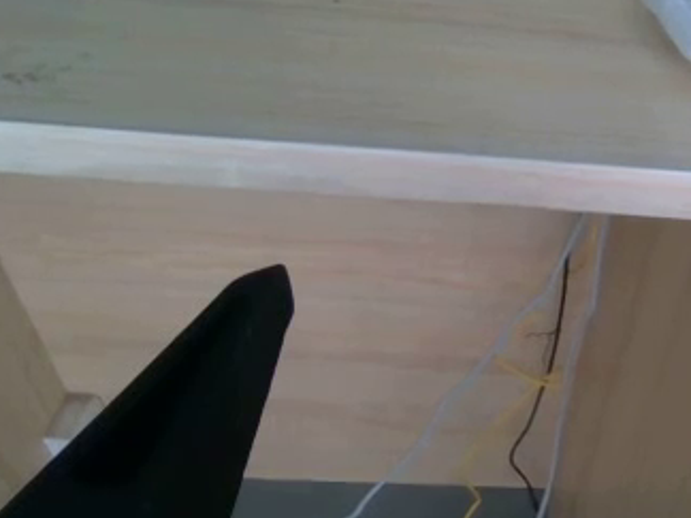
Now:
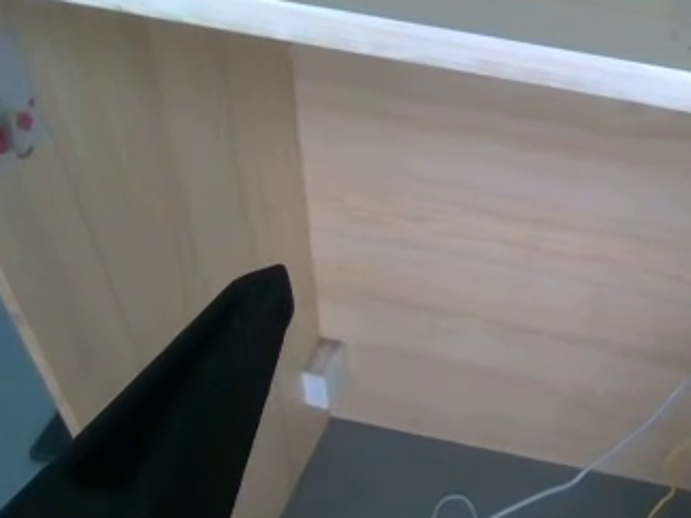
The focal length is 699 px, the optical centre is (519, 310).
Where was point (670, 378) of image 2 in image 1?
[456, 383]
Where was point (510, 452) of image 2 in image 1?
[318, 479]
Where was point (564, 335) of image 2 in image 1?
[333, 354]
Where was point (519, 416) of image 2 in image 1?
[314, 442]
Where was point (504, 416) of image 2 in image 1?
[299, 444]
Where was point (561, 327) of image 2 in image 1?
[327, 346]
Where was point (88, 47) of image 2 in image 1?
out of view
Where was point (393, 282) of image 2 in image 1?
[126, 322]
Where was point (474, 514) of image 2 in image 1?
out of view
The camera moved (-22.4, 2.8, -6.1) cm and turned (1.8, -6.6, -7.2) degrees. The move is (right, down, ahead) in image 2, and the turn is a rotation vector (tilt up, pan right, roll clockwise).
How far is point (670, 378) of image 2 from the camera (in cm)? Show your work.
Match in image 1: (456, 383)
Lens distortion: small
Without the rotation = (456, 383) rotated by (-1.8, 6.6, 7.2) degrees = (526, 401)
Shift in x = 526 - 670 = -144 px
Pixels from centre = 526 - 519 = 7 px
Depth = (focal length * move right - pixels from centre * move ahead) / shift = (699 * (-22.4) - 7 * (-6.1)) / (-144) = (-15657.6 - (-42.7)) / (-144) = -15614.9 / (-144) = 108.4 cm
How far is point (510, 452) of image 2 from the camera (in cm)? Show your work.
Match in image 1: (318, 479)
Lens distortion: small
Without the rotation = (318, 479) rotated by (-1.8, 6.6, 7.2) degrees = (381, 476)
Shift in x = 381 - 510 = -129 px
Pixels from centre = 381 - 519 = -138 px
Depth = (focal length * move right - pixels from centre * move ahead) / shift = (699 * (-22.4) - (-138) * (-6.1)) / (-129) = (-15657.6 - 841.8) / (-129) = -16499.4 / (-129) = 127.9 cm
